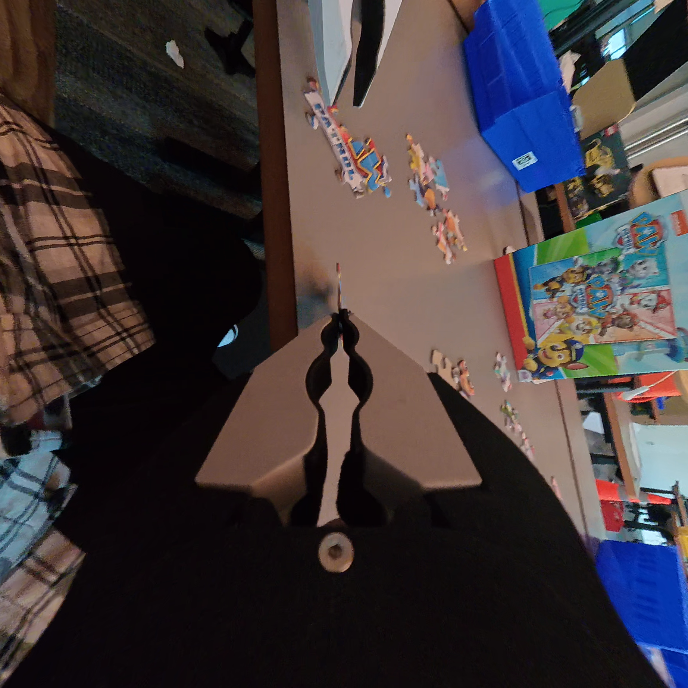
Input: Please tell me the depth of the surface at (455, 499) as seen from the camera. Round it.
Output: 6cm.
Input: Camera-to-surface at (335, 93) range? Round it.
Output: 18cm.
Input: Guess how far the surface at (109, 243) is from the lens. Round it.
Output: 22cm.
